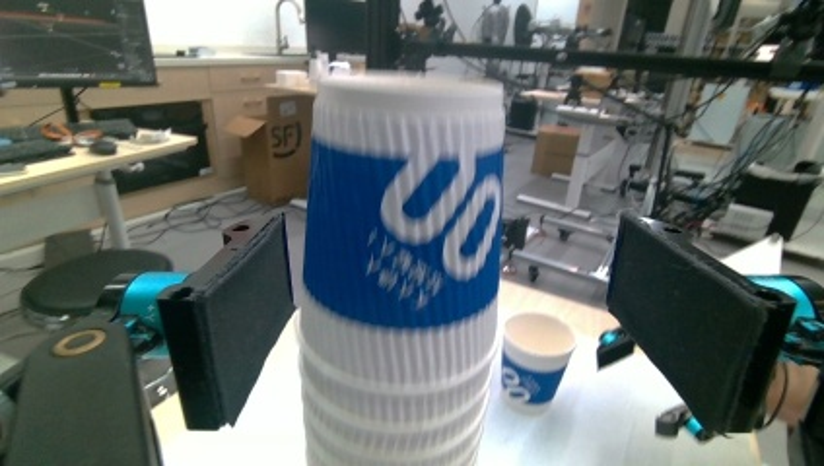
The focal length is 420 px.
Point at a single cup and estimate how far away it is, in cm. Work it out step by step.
Location: (533, 360)
Endpoints: (534, 404), (541, 313)
Span in pixels = √((541 − 534)² + (404 − 313)²) = 91 px
Actual span ≈ 9.7 cm
Depth = focal length × actual span / span in pixels = 420 × 9.7 / 91 = 44.8 cm
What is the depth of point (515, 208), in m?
2.876
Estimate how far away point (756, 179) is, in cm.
241.6
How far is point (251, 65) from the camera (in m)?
2.732
